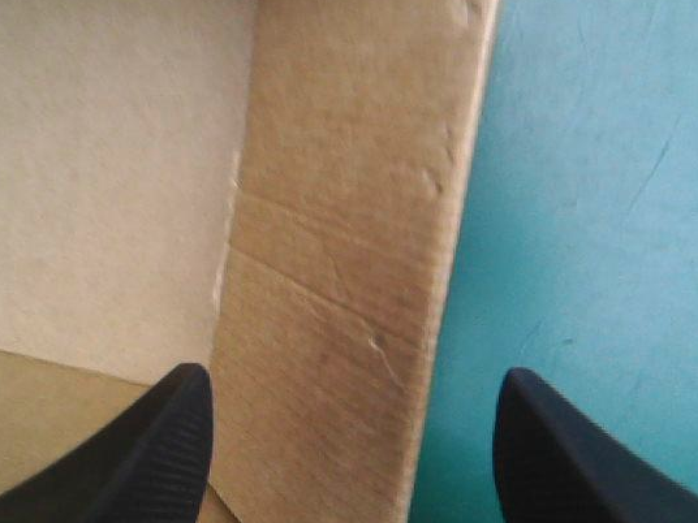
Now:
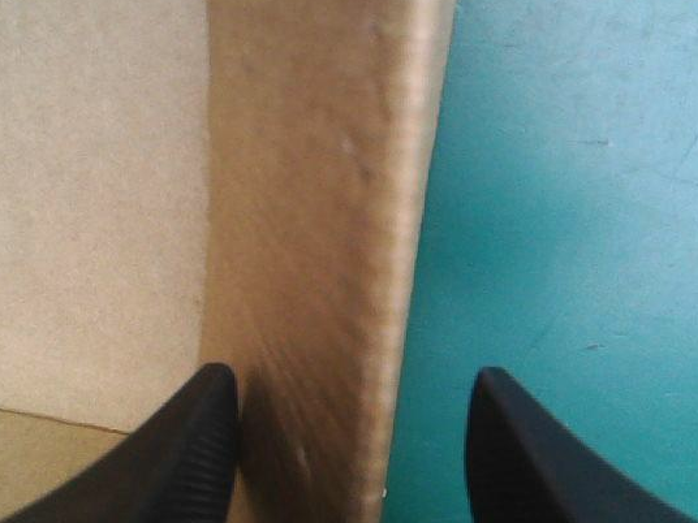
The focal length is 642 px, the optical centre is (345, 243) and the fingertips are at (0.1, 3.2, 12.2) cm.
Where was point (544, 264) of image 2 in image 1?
[533, 282]
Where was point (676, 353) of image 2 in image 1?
[626, 345]
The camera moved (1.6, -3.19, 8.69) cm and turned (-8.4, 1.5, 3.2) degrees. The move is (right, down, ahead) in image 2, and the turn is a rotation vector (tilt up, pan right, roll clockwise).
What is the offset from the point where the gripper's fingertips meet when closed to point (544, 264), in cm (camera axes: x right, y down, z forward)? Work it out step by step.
In image 1: (533, 282)
Lens distortion: small
Without the rotation = (533, 282) rotated by (8.4, -1.5, -3.2) degrees = (515, 178)
Parallax in y = 178 − 264 = -86 px
Pixels from centre = 178 − 243 = -65 px
Depth = (focal length × move down − pixels from centre × move ahead) ÷ parallax = (642 × (-3.19) − (-65) × 8.69) ÷ (-86) = (-2047.98 − (-564.85)) ÷ (-86) = -1483.13 ÷ (-86) = 17.2 cm
Right of the camera = (x − centre x) × depth ÷ focal length = (544 − 345) × 17.2 ÷ 642 = 5.3 cm
Down from the camera = (y − centre y) × depth ÷ focal length = (264 − 243) × 17.2 ÷ 642 = 0.6 cm
From the fingertips = (right, down, depth) − fingertips = (5.3, 0.6, 17.2) − (0.1, 3.2, 12.2) = (5.2, -2.6, 5.0) cm
Would closing now pinch that exact spot? no
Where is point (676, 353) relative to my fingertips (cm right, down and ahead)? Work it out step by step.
In image 1: (626, 345)
Lens distortion: small
Without the rotation = (626, 345) rotated by (8.4, -1.5, -3.2) degrees = (606, 235)
Parallax in y = 235 − 353 = -118 px
Pixels from centre = 235 − 243 = -8 px
Depth = (focal length × move down − pixels from centre × move ahead) ÷ parallax = (642 × (-3.19) − (-8) × 8.69) ÷ (-118) = (-2047.98 − (-69.52)) ÷ (-118) = -1978.46 ÷ (-118) = 16.8 cm
Right of the camera = (x − centre x) × depth ÷ focal length = (676 − 345) × 16.8 ÷ 642 = 8.7 cm
Down from the camera = (y − centre y) × depth ÷ focal length = (353 − 243) × 16.8 ÷ 642 = 2.9 cm
From the fingertips = (right, down, depth) − fingertips = (8.7, 2.9, 16.8) − (0.1, 3.2, 12.2) = (8.6, -0.3, 4.6) cm
Would closing now pinch that exact spot? no
